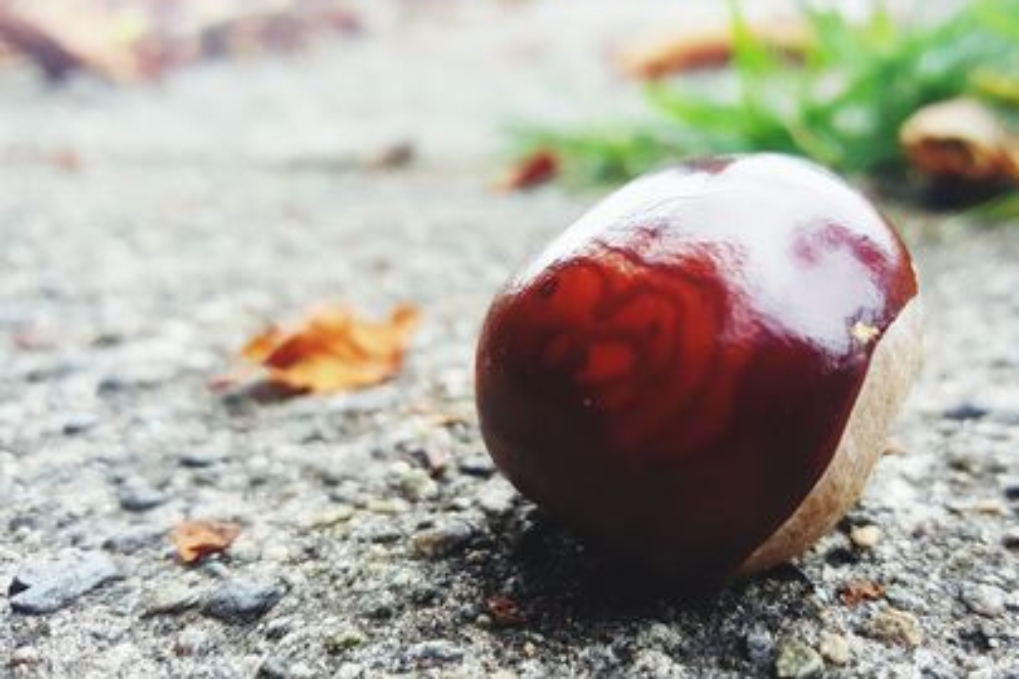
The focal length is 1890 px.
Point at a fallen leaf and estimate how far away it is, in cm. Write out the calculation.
Position in the image: (710, 49)
Edges: (620, 64), (811, 33)
Size in the image = √((811 − 620)² + (64 − 33)²) = 193 px
Physical size ≈ 3.8 cm
Depth = focal length × physical size ÷ size in the image = 1890 × 3.8 ÷ 193 = 37.2 cm
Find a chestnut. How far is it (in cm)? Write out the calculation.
Position in the image: (703, 365)
Edges: (517, 486), (899, 240)
Size in the image = √((899 − 517)² + (486 − 240)²) = 454 px
Physical size ≈ 3.2 cm
Depth = focal length × physical size ÷ size in the image = 1890 × 3.2 ÷ 454 = 13.3 cm
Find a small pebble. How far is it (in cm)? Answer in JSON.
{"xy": [59, 582], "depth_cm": 14.7}
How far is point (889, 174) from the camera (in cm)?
26.0
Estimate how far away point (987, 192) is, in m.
0.243
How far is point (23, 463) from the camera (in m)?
0.167
